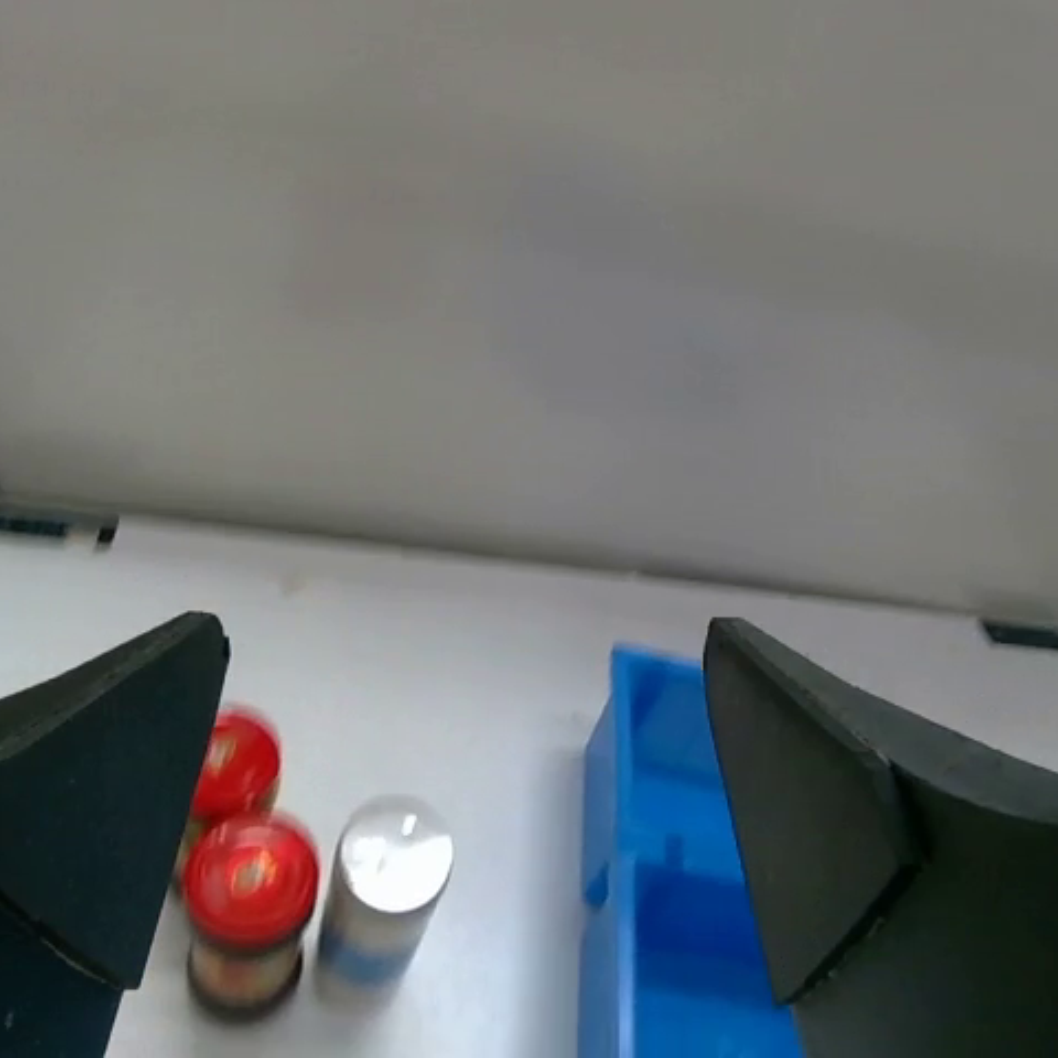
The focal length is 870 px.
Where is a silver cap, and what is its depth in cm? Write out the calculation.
Location: (397, 843)
Endpoints: (395, 796), (395, 913)
Span in the image = 913 - 796 = 117 px
Physical span ~ 5.8 cm
Depth = focal length * physical span / span in the image = 870 * 5.8 / 117 = 43.1 cm
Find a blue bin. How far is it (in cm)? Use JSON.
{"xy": [675, 986], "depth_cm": 56.6}
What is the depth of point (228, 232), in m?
0.593
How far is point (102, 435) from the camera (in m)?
0.710
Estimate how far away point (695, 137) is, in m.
0.562
